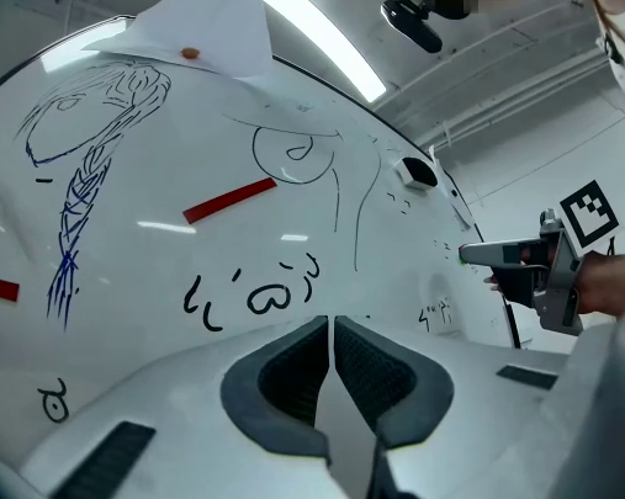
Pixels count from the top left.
Where along the depth axis is the scribbled doodle at (255,292), counting from the camera? [centimeters] Return JSON.
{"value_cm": 11.9}
Seen from the camera, which is farther off, the surface at (234,139) or the surface at (290,141)? Return JSON.
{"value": "surface at (290,141)"}
From where this photo was taken, how far away is the surface at (204,88)? [centimeters] Return JSON.
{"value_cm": 15.5}
I want to know how far the surface at (328,281) is from the camera. [centimeters] Return JSON.
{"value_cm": 14.9}
